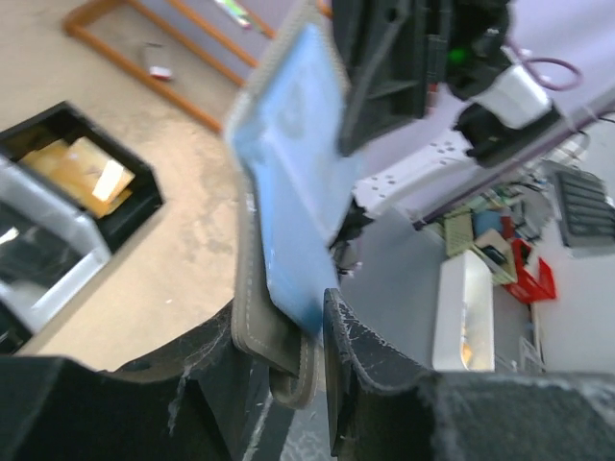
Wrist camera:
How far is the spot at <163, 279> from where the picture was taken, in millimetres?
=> 546
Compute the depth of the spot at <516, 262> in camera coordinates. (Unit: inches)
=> 115.6
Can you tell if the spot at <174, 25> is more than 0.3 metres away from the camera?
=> yes
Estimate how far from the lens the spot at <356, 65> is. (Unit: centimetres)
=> 20.8
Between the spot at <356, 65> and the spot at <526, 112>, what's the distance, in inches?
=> 14.5
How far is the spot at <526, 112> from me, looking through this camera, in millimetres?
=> 472
